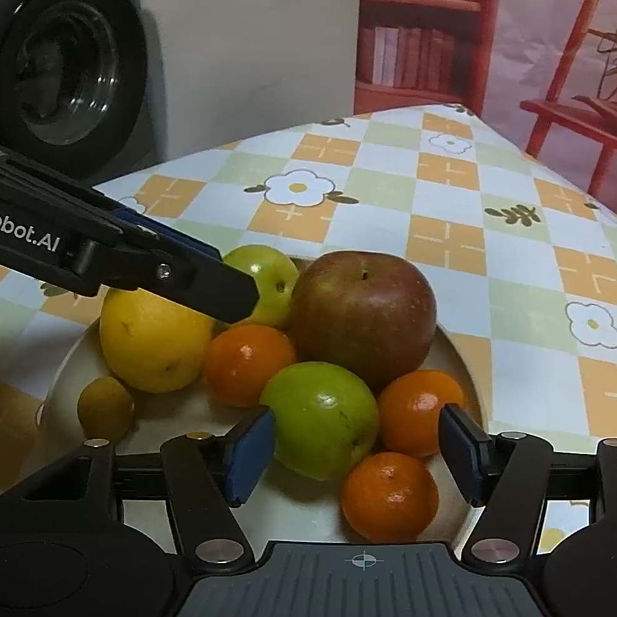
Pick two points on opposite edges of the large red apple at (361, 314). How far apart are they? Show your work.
Physical size: about 6.4 cm
Edge pixels: (295, 284), (430, 345)
Apparent size = sqrt((430 - 295)^2 + (345 - 284)^2) = 148 px
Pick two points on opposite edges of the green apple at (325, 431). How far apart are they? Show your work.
Physical size: about 4.7 cm
Edge pixels: (308, 362), (338, 479)
Apparent size = sqrt((338 - 308)^2 + (479 - 362)^2) = 121 px
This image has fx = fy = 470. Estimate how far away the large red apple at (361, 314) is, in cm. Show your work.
Depth = focal length * physical size / apparent size = 470 * 6.4 / 148 = 20.3 cm
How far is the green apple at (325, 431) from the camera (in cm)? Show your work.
Depth = focal length * physical size / apparent size = 470 * 4.7 / 121 = 18.3 cm
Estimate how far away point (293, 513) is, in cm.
17.6
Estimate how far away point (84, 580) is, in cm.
4.4
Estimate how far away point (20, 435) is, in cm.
18.8
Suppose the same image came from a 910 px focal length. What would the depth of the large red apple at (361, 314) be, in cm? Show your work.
Depth = focal length * physical size / apparent size = 910 * 6.4 / 148 = 39.4 cm
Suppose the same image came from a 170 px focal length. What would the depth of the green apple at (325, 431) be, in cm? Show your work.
Depth = focal length * physical size / apparent size = 170 * 4.7 / 121 = 6.6 cm
